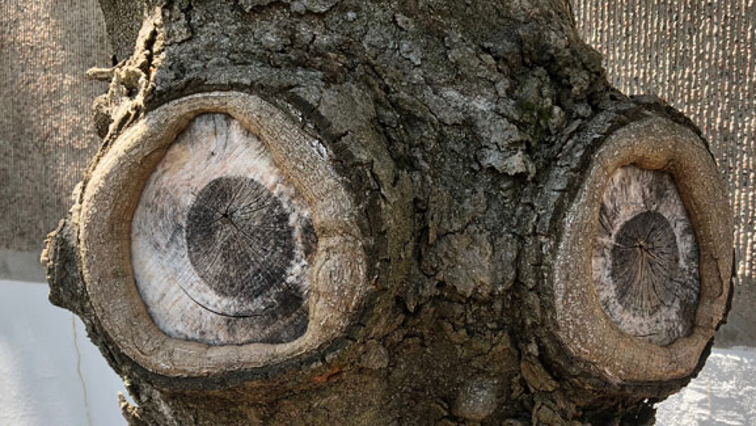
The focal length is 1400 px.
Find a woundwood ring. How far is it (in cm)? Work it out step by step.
Position in the image: (167, 226)
Edges: (91, 171), (350, 315)
Size in the image = √((350 - 91)² + (315 - 171)²) = 296 px
Actual size ≈ 21.4 cm
Depth = focal length × actual size / size in the image = 1400 × 21.4 / 296 = 101.2 cm
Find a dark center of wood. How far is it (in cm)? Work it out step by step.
Position in the image: (239, 237)
Edges: (222, 177), (256, 298)
Size in the image = √((256 - 222)² + (298 - 177)²) = 126 px
Actual size ≈ 9.0 cm
Depth = focal length × actual size / size in the image = 1400 × 9.0 / 126 = 100.0 cm
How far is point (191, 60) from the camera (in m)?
1.03
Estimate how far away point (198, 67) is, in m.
1.03
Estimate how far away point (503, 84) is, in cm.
106.6
